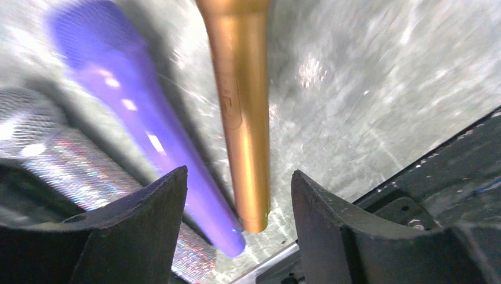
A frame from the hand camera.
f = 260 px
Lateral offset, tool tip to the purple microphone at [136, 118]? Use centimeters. My estimate is 6.9 cm to the left.
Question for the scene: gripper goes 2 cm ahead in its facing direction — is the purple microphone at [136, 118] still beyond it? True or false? True.
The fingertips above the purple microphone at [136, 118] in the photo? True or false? False.
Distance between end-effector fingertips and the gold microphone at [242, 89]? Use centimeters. Estimated at 5.0 cm.
